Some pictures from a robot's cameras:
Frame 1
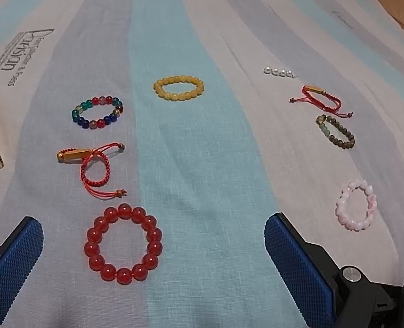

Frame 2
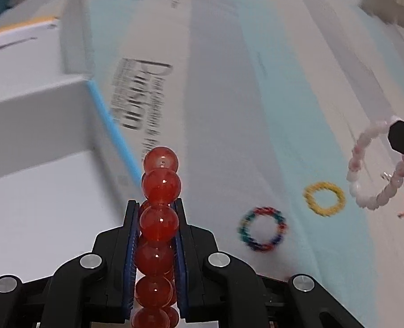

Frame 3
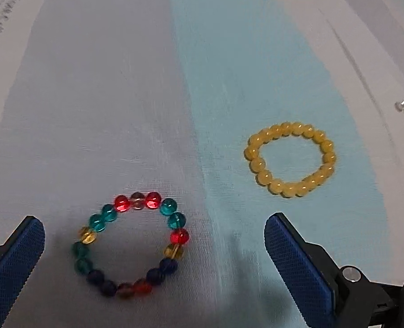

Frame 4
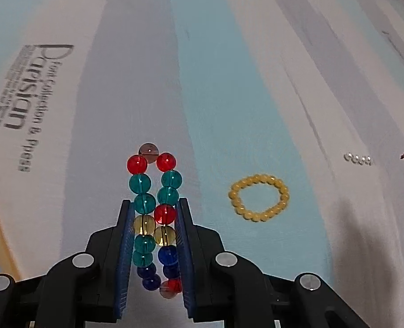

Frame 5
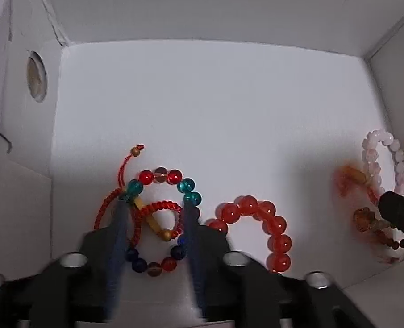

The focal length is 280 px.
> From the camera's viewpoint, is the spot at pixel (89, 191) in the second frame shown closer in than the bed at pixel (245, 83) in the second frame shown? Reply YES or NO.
YES.
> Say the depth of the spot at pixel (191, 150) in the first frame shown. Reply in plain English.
The spot at pixel (191, 150) in the first frame shown sits about 313 mm away.
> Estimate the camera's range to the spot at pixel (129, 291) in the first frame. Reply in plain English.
The camera is 206 mm from the spot at pixel (129, 291) in the first frame.
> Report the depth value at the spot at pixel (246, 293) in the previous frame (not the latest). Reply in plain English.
Estimated at 66 mm.
